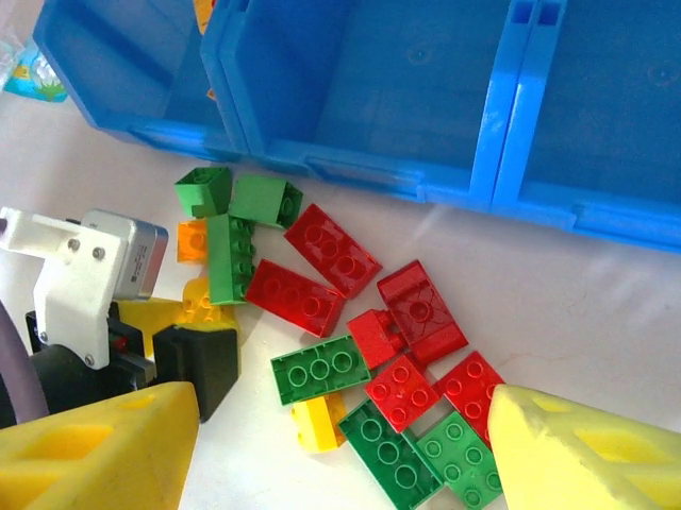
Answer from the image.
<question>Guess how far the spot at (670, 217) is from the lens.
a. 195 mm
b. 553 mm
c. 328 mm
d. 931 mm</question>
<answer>a. 195 mm</answer>
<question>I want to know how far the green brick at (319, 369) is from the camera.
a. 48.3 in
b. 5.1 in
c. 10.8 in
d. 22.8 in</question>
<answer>c. 10.8 in</answer>
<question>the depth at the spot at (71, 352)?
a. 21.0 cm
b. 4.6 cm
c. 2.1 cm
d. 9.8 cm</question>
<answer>a. 21.0 cm</answer>
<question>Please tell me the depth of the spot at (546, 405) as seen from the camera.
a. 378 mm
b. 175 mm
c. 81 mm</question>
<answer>c. 81 mm</answer>
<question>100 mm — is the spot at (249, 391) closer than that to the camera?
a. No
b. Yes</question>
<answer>a. No</answer>
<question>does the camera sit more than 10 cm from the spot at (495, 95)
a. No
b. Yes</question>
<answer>b. Yes</answer>
